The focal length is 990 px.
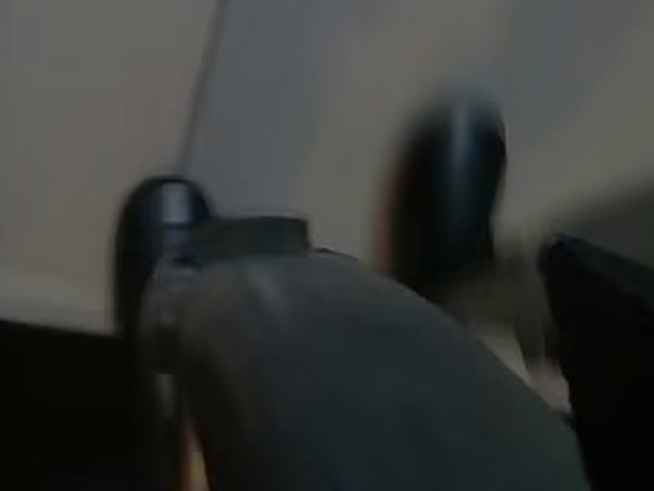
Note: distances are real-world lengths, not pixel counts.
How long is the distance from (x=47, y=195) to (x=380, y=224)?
21.7 cm

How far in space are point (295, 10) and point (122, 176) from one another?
5.97 inches

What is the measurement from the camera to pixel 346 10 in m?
0.64

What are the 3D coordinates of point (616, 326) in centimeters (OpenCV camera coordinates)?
(2.8, 0.8, 10.1)

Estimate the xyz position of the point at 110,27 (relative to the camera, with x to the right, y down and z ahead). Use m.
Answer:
(-0.130, -0.132, 0.588)

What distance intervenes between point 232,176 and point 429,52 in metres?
0.15

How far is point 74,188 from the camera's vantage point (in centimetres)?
59.6

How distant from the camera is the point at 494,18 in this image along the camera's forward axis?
66.7cm

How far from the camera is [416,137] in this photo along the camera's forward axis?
670 mm

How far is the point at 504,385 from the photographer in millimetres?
208

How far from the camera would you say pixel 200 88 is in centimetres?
61.4

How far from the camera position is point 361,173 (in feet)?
2.12

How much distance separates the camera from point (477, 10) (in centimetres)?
66.2

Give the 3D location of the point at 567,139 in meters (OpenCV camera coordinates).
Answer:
(0.165, -0.074, 0.704)

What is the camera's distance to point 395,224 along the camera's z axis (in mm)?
666
